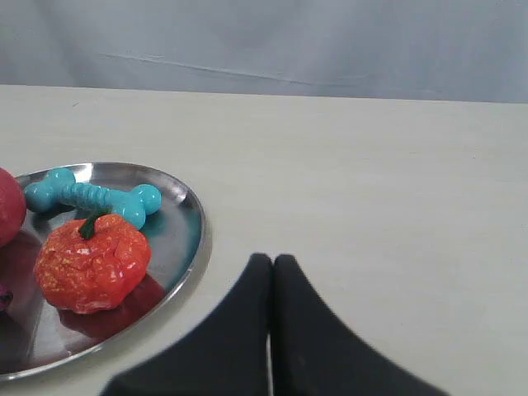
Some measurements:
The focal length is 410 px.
Could the fingertips reach the plate at pixel <186, 236> only by traveling more than 10 centimeters in a straight line? -> Yes
Which way must the bone move to be centred horizontally in the photo, right or left? -> right
